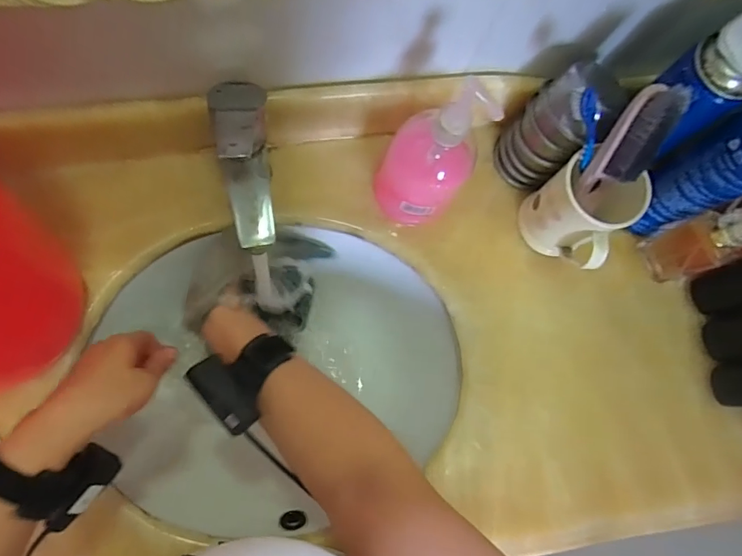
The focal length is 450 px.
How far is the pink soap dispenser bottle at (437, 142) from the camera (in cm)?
43.8
